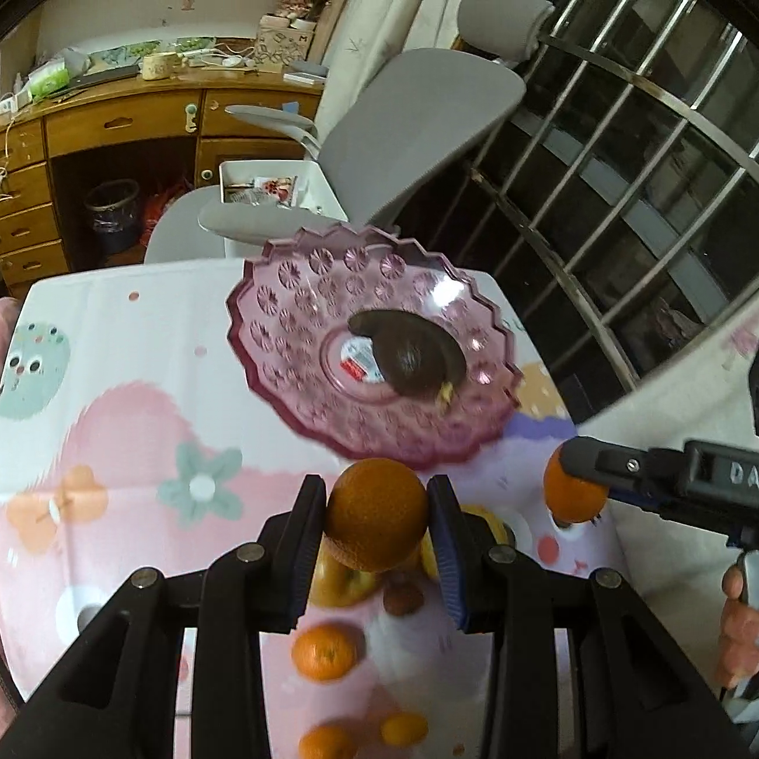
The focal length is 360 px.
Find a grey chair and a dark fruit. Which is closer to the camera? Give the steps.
Grey chair: at (408, 133), depth ≈ 49.5 cm
Dark fruit: at (408, 361), depth ≈ 31.8 cm
Depths: 31.8 < 49.5
Closer to the camera: dark fruit
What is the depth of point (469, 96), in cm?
39.6
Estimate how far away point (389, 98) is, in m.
0.549
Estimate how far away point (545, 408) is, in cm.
41.5
